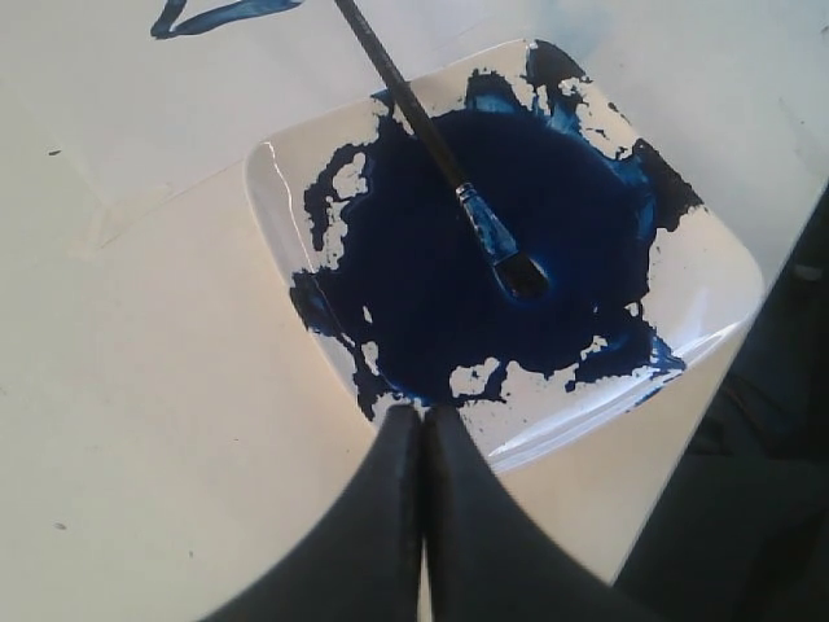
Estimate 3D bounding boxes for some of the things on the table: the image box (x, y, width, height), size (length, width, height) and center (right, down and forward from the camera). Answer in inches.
white square plate: [246, 41, 517, 428], [9.1, 9.1, 0.9], [1.8, -1.7, 14.3] in

